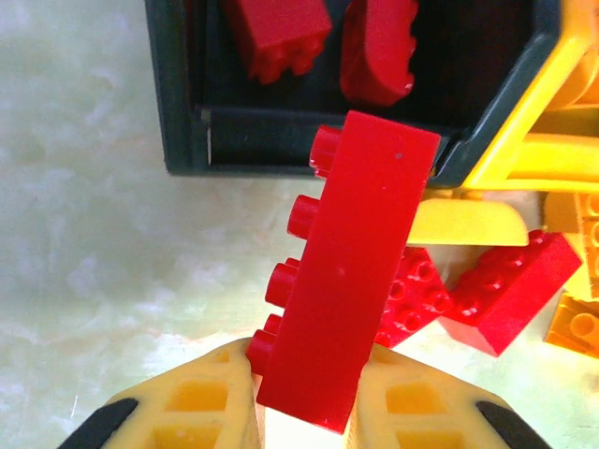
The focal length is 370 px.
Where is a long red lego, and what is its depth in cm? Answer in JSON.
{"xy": [375, 163], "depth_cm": 7.5}
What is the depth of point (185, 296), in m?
0.160
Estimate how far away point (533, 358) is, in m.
0.201
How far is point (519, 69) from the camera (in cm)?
11.9
